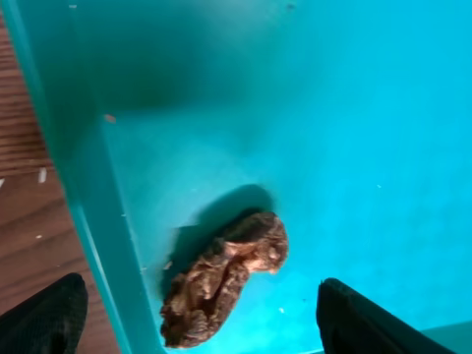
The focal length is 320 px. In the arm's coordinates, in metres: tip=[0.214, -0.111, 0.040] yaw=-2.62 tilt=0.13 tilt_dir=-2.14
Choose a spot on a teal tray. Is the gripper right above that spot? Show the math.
Teal tray: pixel (317, 109)
Spot straight below the gripper: (188, 212)
Error right in the picture: about 0.052 m
Error up in the picture: about 0.044 m
Picture right, in the arm's axes = (cos(yaw), sin(yaw)) = (cos(-2.62), sin(-2.62)) = (-0.867, -0.498)
Picture up, in the arm's axes = (-sin(yaw), cos(yaw)) = (0.498, -0.867)
Move = error right * picture right + error up * picture up = 0.052 * (-0.867, -0.498) + 0.044 * (0.498, -0.867) = (-0.023, -0.064) m
Target = tip + move = (0.214, -0.111) + (-0.023, -0.064) = (0.191, -0.175) m
Length of the move = sqrt((-0.023)^2 + (-0.064)^2) = 0.068 m
Lined up (within 0.02 m)? 0.068 >= 0.02, so no
